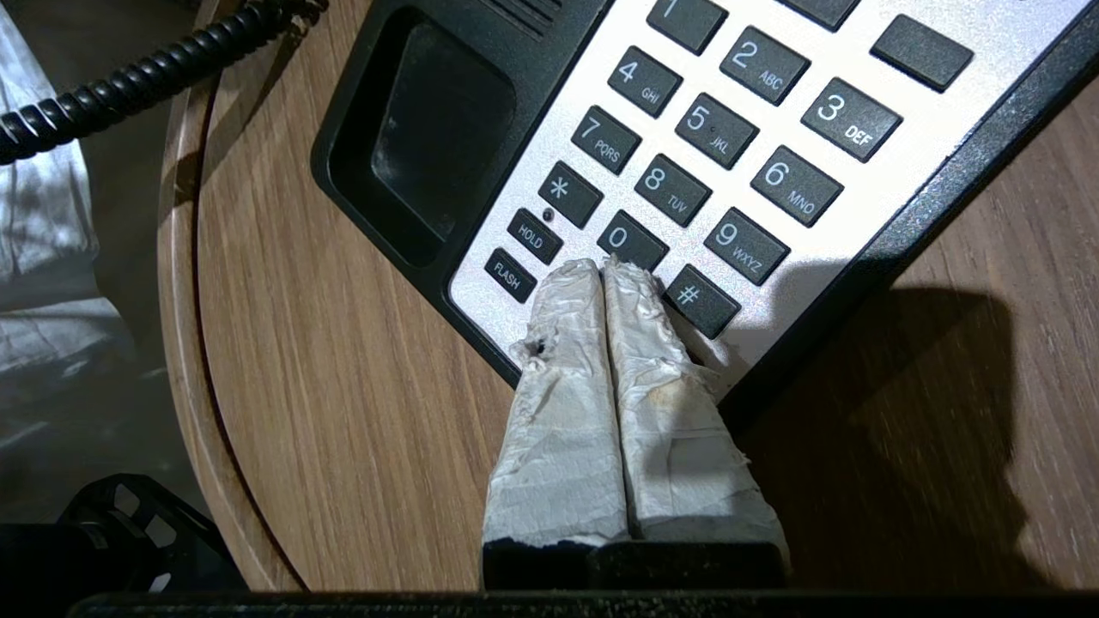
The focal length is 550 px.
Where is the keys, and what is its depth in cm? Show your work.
Position in the image: (687, 172)
Opposite edges: (645, 170), (698, 209)
Size in the image = √((698 - 645)² + (209 - 170)²) = 66 px
Physical size ≈ 1.6 cm
Depth = focal length × physical size / size in the image = 550 × 1.6 / 66 = 13.3 cm
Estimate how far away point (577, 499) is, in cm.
7.3
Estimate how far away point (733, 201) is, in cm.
12.2
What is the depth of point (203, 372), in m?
0.255
